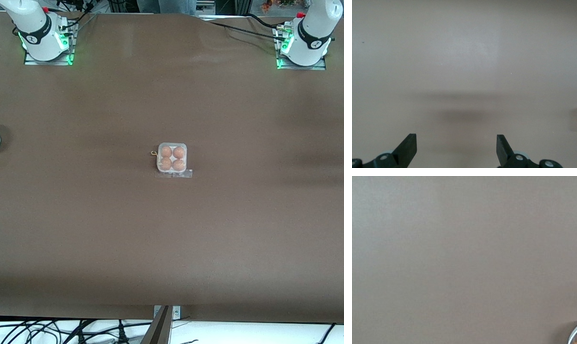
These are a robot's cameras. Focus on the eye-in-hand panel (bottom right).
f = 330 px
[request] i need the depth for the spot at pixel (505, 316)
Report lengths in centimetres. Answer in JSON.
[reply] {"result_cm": 55.8}
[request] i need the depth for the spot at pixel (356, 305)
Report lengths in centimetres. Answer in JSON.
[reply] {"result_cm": 58.9}
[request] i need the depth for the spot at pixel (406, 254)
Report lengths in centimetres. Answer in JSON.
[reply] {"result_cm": 57.1}
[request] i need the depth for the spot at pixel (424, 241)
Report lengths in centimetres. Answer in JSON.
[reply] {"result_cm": 56.5}
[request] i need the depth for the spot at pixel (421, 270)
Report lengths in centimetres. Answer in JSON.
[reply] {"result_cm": 57.0}
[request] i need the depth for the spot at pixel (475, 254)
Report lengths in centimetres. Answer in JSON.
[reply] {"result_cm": 55.6}
